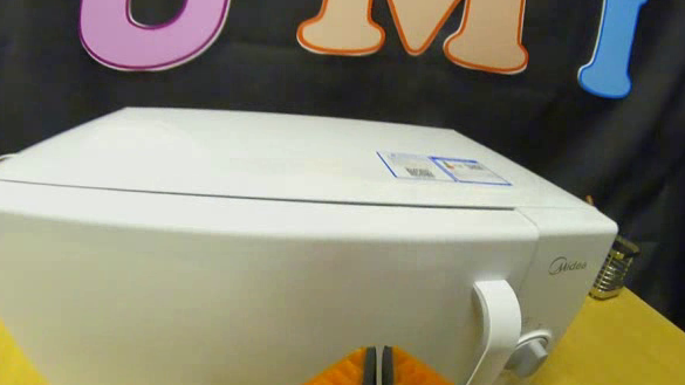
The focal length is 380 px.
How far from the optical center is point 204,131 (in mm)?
276

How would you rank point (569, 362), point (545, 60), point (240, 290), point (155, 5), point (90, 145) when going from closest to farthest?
1. point (240, 290)
2. point (90, 145)
3. point (569, 362)
4. point (155, 5)
5. point (545, 60)

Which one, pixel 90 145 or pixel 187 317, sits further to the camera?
pixel 90 145

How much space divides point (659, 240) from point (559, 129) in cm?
48.0

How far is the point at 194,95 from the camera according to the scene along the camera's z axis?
48.2 centimetres

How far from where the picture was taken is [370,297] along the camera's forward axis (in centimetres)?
16.4

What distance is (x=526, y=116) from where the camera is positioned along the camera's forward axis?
1.765 ft

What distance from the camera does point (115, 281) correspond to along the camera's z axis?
0.15 meters

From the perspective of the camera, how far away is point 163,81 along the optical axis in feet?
1.54

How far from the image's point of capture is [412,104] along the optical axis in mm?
518

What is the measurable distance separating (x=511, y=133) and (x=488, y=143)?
43mm

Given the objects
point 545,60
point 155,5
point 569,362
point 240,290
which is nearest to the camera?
point 240,290

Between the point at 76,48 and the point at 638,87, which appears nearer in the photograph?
the point at 76,48

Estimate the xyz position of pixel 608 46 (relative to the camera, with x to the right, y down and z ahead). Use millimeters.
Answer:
(459, -298, 488)

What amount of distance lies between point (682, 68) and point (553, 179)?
0.43m

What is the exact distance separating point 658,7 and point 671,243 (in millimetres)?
620

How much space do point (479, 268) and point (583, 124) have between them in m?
0.56

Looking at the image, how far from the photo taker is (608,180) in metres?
0.58

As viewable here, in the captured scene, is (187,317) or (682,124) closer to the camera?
(187,317)

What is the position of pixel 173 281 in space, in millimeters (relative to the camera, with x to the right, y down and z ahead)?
(-75, 44, 150)

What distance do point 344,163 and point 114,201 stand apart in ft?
0.44

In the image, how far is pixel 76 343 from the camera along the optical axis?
16.3 cm

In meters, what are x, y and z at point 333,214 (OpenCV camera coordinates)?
(-0.004, 0.011, 0.158)
